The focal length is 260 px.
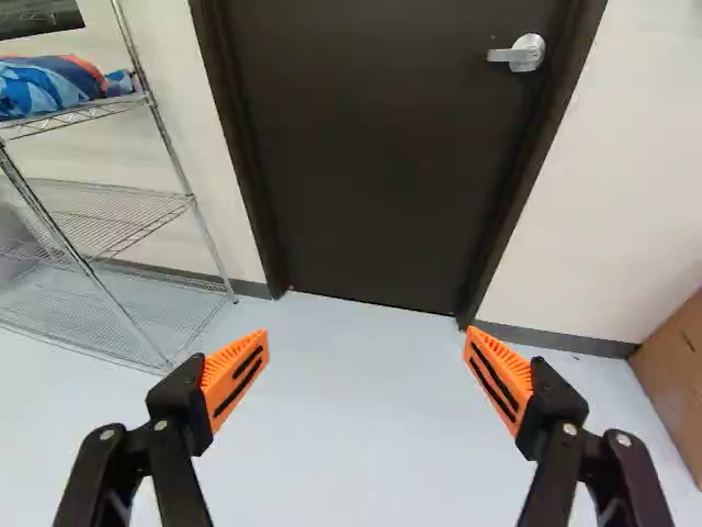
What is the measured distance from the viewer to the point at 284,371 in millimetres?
987

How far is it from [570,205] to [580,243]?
0.15m

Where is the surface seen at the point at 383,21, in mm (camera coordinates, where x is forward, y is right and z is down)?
(618, 54, -607)

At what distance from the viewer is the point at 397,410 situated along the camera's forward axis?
0.89m

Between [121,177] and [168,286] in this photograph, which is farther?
[168,286]

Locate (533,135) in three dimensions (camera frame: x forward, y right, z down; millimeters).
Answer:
(663, 442, -354)

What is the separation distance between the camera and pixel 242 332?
44.02 inches

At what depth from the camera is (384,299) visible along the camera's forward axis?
1.21 m

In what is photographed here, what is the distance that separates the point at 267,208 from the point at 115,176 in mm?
632

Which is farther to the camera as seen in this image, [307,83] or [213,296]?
[213,296]

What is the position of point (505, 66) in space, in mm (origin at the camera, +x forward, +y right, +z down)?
(621, 348, -501)

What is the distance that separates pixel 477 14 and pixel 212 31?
2.159ft

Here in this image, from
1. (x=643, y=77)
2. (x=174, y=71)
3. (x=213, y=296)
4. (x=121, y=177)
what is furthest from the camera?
(x=213, y=296)

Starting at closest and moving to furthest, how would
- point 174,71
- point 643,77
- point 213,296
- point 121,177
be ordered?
point 643,77
point 174,71
point 121,177
point 213,296

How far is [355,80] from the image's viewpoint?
70.4 centimetres

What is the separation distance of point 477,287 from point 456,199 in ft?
1.12

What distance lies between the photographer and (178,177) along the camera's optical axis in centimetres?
89.3

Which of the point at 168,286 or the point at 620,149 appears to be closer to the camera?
the point at 620,149

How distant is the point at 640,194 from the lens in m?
0.70

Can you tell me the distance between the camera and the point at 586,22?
0.51 m

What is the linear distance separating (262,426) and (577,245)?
116.6 centimetres

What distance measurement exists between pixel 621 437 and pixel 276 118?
968 millimetres

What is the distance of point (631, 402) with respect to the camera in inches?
36.76
